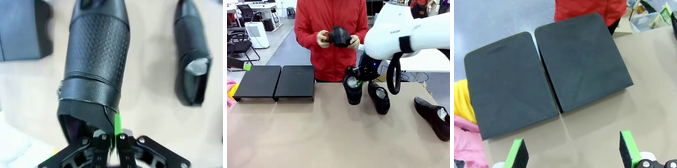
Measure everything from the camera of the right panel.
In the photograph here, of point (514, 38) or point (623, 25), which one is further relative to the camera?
point (623, 25)

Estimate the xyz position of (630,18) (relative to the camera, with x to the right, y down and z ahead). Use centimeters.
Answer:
(67.2, -69.6, 162.6)

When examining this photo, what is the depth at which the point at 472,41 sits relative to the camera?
6.350 ft

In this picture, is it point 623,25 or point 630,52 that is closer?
point 630,52

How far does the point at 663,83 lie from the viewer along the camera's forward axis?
1.723 feet

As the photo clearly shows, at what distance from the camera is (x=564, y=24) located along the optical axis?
0.49m

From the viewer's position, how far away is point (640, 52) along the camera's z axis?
1.912 ft

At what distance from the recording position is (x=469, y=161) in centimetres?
71.9

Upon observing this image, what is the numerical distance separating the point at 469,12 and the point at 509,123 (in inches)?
103.14

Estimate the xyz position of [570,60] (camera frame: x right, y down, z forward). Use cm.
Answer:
(1.4, -6.3, 46.2)

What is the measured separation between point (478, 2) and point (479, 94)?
266.5 cm

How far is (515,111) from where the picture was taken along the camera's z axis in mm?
422

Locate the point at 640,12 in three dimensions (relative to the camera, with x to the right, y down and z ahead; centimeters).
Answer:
(89.9, -87.9, 183.1)

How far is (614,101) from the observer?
0.50m

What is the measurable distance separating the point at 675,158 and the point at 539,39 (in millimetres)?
539

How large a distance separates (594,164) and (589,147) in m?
0.05

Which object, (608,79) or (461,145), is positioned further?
(461,145)

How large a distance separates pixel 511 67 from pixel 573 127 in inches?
9.39

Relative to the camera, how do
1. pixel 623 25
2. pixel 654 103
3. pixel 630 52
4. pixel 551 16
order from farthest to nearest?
pixel 551 16 > pixel 623 25 > pixel 630 52 > pixel 654 103

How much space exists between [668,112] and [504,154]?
51.9cm

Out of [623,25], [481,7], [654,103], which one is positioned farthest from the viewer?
[481,7]

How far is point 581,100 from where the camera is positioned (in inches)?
17.24

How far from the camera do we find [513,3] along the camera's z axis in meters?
2.28
